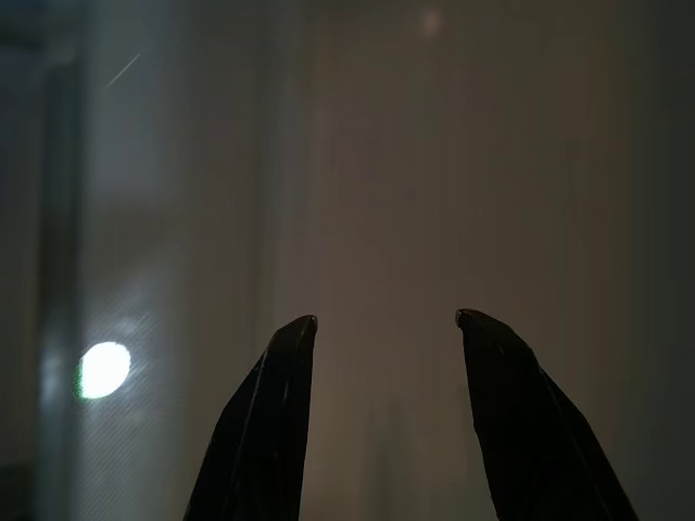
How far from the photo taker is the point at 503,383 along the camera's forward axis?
0.083 m

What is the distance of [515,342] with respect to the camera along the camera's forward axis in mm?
88

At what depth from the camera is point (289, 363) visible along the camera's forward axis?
0.271ft

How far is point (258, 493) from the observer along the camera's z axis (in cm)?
6.5

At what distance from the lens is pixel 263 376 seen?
79mm
